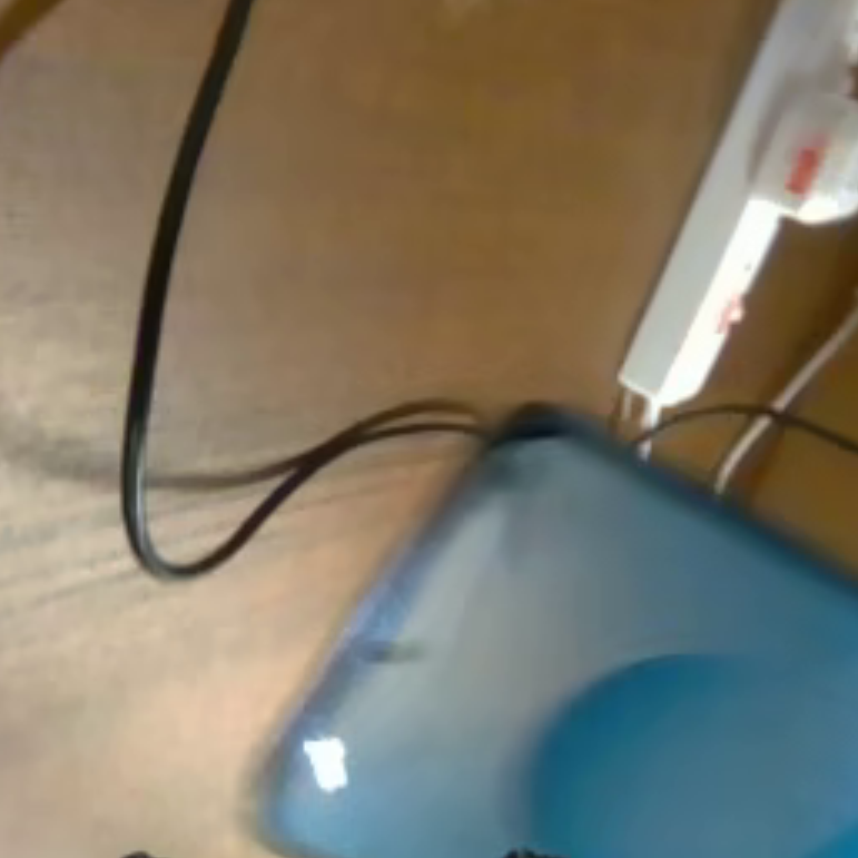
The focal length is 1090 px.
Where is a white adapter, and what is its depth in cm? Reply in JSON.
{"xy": [792, 168], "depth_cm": 44.4}
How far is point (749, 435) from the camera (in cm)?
77.2
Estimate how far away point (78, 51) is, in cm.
21.1
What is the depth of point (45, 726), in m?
0.32
